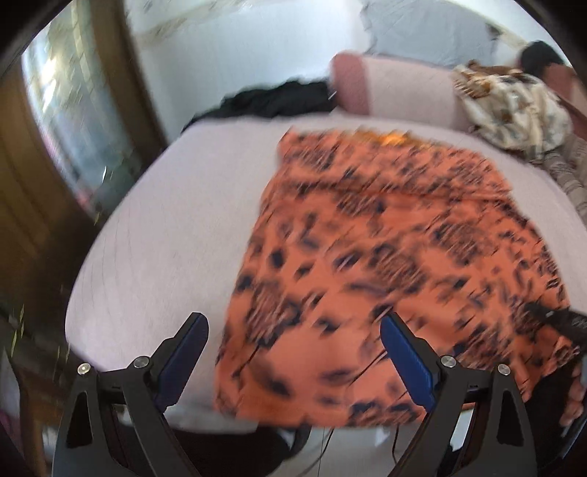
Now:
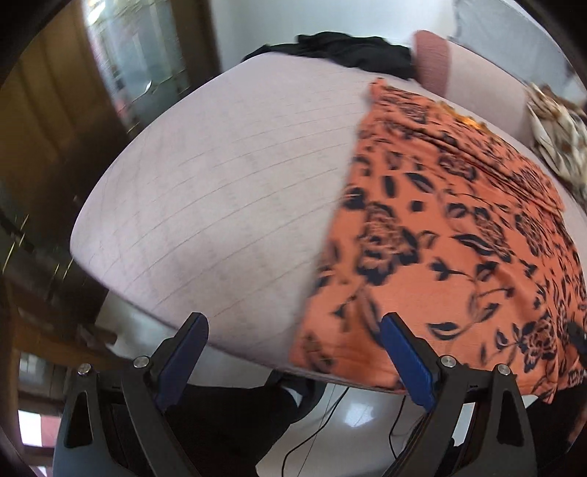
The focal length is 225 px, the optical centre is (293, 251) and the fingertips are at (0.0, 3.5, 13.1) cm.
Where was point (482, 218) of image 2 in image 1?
[383, 256]
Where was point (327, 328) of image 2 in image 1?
[230, 386]
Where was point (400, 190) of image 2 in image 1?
[288, 260]
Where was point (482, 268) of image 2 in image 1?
[381, 310]
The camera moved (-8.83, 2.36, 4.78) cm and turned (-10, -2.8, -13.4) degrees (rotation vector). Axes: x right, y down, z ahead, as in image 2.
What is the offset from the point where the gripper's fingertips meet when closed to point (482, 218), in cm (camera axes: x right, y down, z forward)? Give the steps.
In image 1: (383, 256)
Lens distortion: too large to triangulate
Depth ≈ 16.9 cm
Right of the camera ≈ 19.6 cm
Down from the camera ≈ -3.4 cm
From the fingertips = (right, down, depth) - fingertips = (19.6, -3.4, 16.9) - (0.0, 3.5, 13.1) = (19.6, -6.9, 3.8) cm
Would the fingertips close on that exact spot? no
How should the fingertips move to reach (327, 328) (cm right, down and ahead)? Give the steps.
In image 1: (230, 386)
Lens distortion: too large to triangulate
Depth ≈ 13.3 cm
Right of the camera ≈ 2.1 cm
Down from the camera ≈ 4.8 cm
From the fingertips = (right, down, depth) - fingertips = (2.1, 4.8, 13.3) - (0.0, 3.5, 13.1) = (2.1, 1.3, 0.2) cm
Would the fingertips close on that exact spot? maybe
